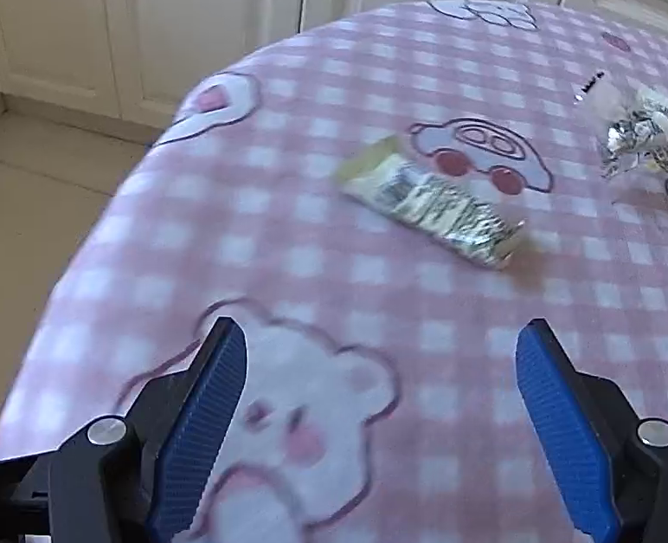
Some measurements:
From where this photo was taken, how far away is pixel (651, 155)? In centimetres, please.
Approx. 21.0cm
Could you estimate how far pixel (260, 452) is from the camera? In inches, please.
Approx. 6.0in
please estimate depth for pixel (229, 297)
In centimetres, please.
Approx. 18.1cm
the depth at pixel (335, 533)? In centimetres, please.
Approx. 13.9cm
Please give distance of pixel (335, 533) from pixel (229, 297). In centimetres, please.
Approx. 8.5cm
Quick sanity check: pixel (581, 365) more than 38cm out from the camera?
No
